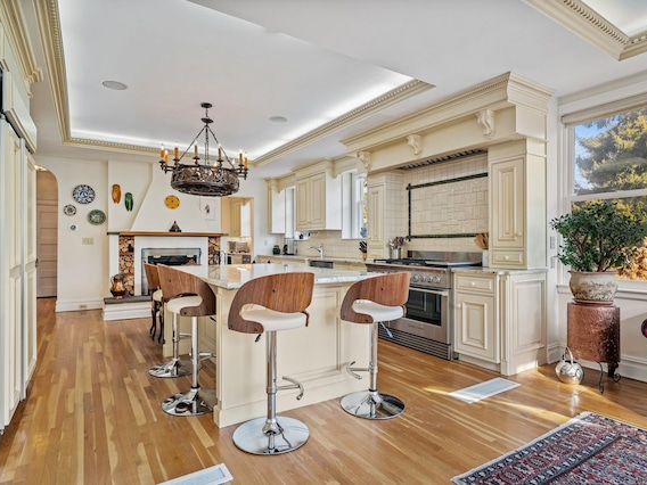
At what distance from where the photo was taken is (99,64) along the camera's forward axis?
3.48 metres

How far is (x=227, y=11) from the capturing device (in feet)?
7.77

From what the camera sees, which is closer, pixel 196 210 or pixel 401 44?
pixel 401 44

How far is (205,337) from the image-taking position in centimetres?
394

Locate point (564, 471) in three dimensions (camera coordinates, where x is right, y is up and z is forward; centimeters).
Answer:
(119, -114, 201)

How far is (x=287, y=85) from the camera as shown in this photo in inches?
157

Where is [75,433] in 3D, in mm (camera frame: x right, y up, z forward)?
(-1490, -1146, 2391)

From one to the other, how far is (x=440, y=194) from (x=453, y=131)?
90cm

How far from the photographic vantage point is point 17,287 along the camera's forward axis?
2.69 metres

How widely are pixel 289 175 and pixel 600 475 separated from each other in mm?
6598

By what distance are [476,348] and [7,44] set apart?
13.7 ft

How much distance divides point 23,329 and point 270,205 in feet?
18.7

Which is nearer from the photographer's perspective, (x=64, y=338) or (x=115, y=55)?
(x=115, y=55)

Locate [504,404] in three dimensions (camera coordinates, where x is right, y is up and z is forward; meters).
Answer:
(1.28, -1.15, 2.86)

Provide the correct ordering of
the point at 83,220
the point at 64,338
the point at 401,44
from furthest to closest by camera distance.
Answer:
the point at 83,220, the point at 64,338, the point at 401,44

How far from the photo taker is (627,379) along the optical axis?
3.40 meters

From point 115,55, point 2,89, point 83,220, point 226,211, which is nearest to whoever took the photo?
point 2,89

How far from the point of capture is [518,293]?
3647mm

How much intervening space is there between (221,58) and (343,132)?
2.00m

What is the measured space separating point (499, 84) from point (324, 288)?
231 cm

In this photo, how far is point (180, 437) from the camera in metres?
2.33

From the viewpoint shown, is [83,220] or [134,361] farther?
[83,220]

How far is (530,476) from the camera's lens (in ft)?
6.47
